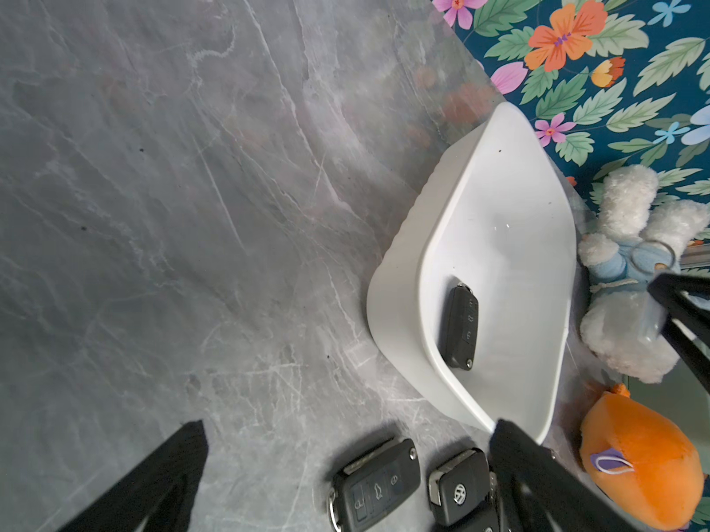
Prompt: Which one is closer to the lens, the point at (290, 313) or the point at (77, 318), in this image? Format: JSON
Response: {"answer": "point at (77, 318)"}

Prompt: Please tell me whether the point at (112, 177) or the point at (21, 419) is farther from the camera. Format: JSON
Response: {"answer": "point at (112, 177)"}

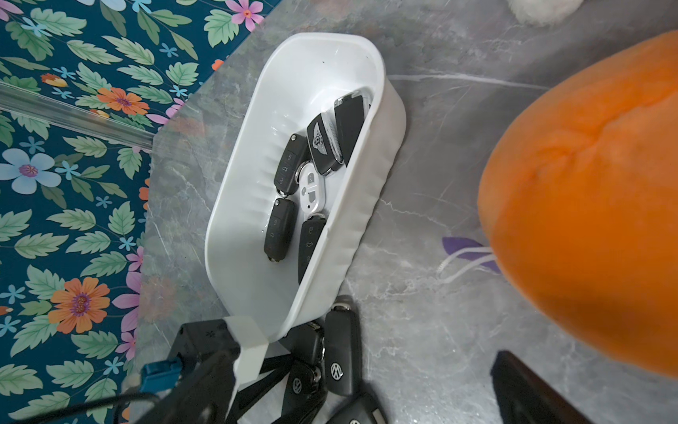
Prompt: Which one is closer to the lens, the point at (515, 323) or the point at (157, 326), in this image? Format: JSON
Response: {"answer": "point at (515, 323)"}

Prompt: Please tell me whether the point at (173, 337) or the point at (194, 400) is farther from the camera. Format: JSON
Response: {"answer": "point at (173, 337)"}

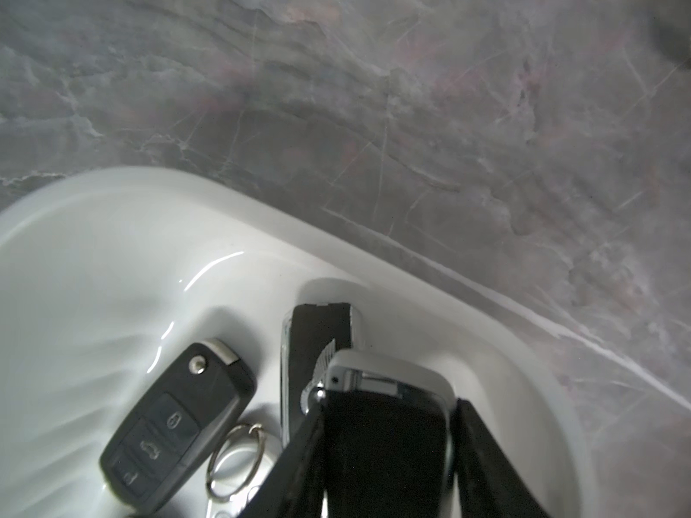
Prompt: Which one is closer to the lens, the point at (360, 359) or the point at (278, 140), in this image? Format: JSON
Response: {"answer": "point at (360, 359)"}

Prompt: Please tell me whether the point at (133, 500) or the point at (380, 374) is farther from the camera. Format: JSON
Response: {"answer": "point at (133, 500)"}

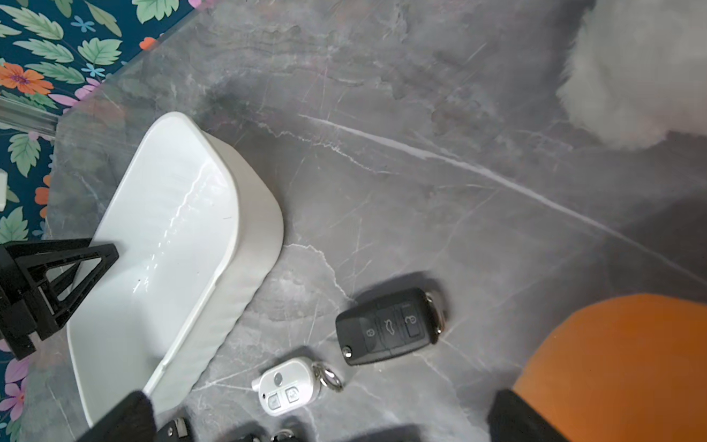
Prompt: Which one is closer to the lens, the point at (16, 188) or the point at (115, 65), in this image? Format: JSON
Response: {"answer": "point at (115, 65)"}

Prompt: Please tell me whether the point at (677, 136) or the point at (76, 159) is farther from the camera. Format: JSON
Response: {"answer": "point at (76, 159)"}

